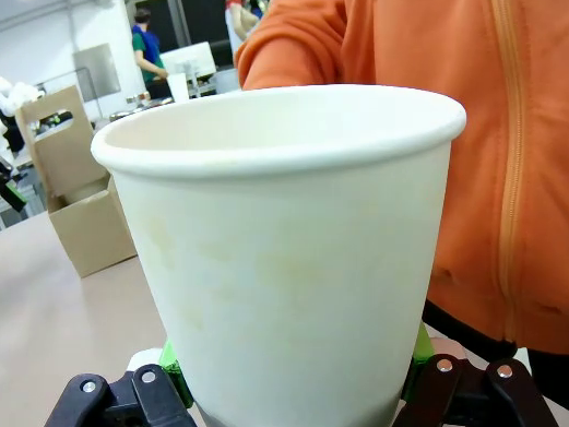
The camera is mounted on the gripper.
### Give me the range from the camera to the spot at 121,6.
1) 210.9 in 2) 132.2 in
1

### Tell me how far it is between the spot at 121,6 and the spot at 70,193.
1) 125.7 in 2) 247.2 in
2

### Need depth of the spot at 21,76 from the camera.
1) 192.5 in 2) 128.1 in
1

